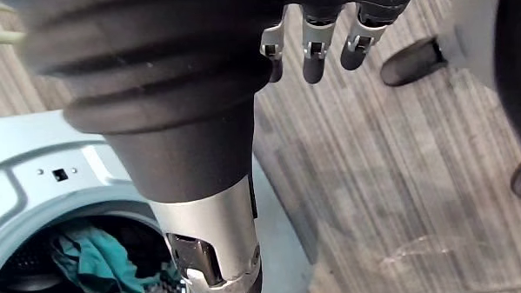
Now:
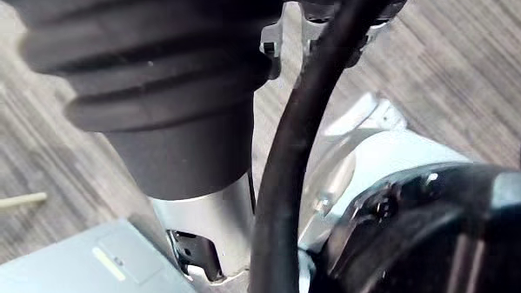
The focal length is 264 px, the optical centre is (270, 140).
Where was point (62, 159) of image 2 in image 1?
hidden
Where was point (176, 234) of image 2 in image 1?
on the gripper
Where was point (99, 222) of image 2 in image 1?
hidden
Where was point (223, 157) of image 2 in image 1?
on the gripper
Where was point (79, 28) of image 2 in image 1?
on the gripper
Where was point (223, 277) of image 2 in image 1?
on the gripper
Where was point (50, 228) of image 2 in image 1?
hidden
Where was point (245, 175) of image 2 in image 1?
on the gripper
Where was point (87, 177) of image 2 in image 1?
hidden
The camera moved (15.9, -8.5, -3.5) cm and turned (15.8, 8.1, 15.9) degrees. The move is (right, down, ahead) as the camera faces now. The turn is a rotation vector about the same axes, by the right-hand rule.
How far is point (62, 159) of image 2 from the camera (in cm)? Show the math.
Same point in image 1: hidden, so can't triangulate
Depth by eye ≈ 75.2 cm
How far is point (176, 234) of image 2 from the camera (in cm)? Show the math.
Same point in image 1: it moves with the camera, so can't triangulate
Depth by eye ≈ 7.1 cm
